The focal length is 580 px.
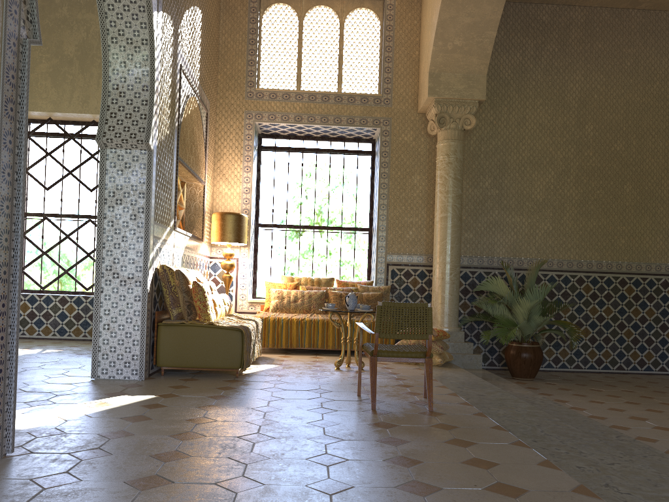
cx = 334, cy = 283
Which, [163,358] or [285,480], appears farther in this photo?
[163,358]

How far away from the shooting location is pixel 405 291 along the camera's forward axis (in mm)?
12964

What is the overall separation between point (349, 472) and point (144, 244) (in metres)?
4.85

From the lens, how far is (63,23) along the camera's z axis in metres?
12.7

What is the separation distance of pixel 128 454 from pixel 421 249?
948 centimetres

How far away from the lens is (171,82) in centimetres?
879

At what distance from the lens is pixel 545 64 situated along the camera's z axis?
13151mm

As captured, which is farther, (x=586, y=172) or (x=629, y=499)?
(x=586, y=172)

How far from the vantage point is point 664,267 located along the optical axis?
13220mm

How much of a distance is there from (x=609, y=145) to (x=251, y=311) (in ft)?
29.4

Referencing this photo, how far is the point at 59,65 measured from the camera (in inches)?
499

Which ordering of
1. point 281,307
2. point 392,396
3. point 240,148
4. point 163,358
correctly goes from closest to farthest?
point 392,396 < point 163,358 < point 281,307 < point 240,148

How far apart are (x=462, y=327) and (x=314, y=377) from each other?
17.9 ft

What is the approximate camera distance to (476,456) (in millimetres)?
4706

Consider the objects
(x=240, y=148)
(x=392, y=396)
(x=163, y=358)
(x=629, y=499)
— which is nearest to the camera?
(x=629, y=499)

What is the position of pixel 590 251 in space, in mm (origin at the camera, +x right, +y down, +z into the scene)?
(5834, -728, 13161)

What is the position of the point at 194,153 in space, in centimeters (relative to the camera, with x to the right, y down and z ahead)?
(-256, -237, 1059)

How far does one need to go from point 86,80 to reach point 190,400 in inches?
364

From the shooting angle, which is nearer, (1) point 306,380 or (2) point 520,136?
(1) point 306,380

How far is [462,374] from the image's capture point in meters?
9.48

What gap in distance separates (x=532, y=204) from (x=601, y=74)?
3.40 m

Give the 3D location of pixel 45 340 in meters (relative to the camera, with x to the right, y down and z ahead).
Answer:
(-6.18, 1.23, 12.37)

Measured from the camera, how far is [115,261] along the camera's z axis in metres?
7.76
